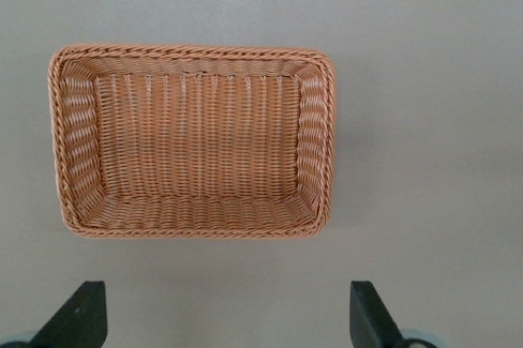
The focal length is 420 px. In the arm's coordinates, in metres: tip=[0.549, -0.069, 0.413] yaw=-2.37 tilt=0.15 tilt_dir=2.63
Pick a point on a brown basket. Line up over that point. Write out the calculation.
Brown basket: at (183, 141)
Going straight down, the gripper lands at: (234, 110)
Offset right in the picture ≈ -0.070 m
Offset up in the picture ≈ -0.041 m
Picture right, in the arm's axes = (cos(yaw), sin(yaw)) = (cos(-2.37), sin(-2.37)) = (-0.717, -0.697)
Picture up, in the arm's axes = (-sin(yaw), cos(yaw)) = (0.697, -0.717)
Move = offset right · picture right + offset up · picture up = -0.070 · (-0.717, -0.697) + (-0.041) · (0.697, -0.717) = (0.022, 0.078) m
Target = tip + move = (0.549, -0.069) + (0.022, 0.078) = (0.571, 0.009) m
Length of the move = √(0.022² + 0.078²) = 0.081 m
Lined up to begin with (within 0.02 m)? 0.081 ≥ 0.02, so no
